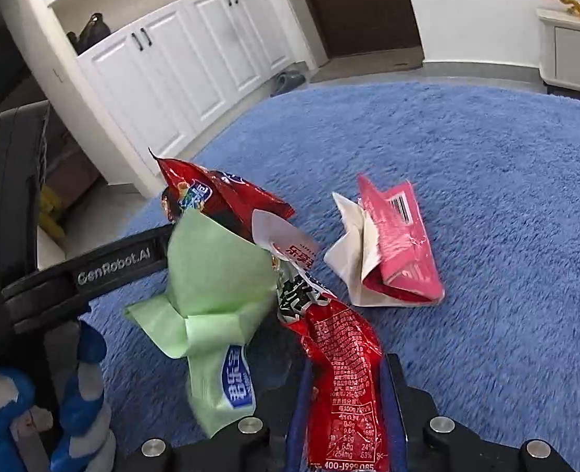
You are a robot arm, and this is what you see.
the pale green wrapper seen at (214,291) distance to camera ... 0.125 m
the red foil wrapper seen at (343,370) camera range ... 0.103 m
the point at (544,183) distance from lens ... 0.144 m
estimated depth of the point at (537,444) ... 0.047 m
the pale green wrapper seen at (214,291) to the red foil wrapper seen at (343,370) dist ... 0.059 m
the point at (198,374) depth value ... 0.122 m
